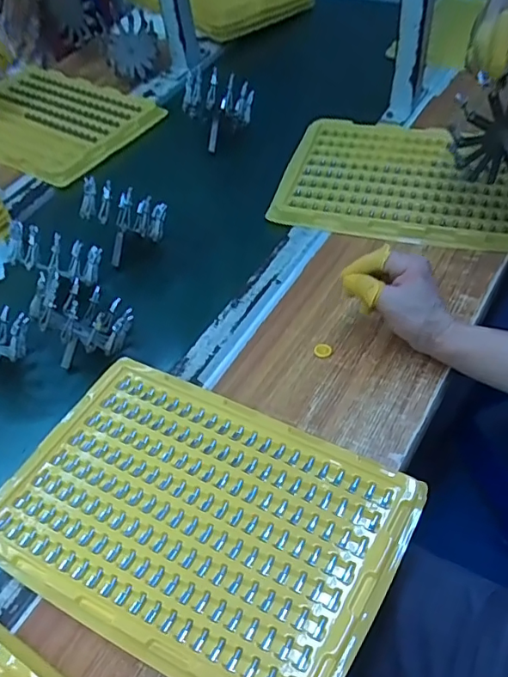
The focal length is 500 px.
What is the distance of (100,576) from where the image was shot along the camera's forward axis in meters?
0.411

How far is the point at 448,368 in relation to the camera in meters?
0.563

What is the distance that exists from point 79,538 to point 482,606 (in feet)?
1.439

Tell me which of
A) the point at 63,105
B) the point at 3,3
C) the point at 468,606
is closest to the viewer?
the point at 468,606

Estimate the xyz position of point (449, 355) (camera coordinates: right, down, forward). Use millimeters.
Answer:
(210, 29, 537)

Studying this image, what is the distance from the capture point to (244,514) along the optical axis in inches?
17.33

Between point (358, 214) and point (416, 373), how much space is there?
0.973 ft

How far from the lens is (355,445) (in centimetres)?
51.6

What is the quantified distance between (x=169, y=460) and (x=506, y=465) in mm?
1043

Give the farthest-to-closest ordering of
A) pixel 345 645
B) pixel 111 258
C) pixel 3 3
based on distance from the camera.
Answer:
pixel 3 3 > pixel 111 258 > pixel 345 645

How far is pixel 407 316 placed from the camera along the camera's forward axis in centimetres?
54.4

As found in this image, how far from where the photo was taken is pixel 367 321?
24.79 inches

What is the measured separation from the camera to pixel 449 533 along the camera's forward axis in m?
1.216

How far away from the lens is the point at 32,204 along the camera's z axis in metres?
0.934

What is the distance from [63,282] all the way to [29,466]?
267 mm

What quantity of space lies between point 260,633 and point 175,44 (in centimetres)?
118.6

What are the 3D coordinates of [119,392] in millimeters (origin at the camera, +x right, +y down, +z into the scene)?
(-148, 72, 568)

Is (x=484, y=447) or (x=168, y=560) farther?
(x=484, y=447)

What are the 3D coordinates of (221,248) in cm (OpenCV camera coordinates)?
(-6.1, -14.5, 110.1)

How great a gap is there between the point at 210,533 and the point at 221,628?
90 mm

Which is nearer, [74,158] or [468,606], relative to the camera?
[468,606]

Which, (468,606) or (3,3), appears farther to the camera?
(3,3)

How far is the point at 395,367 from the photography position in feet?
1.921
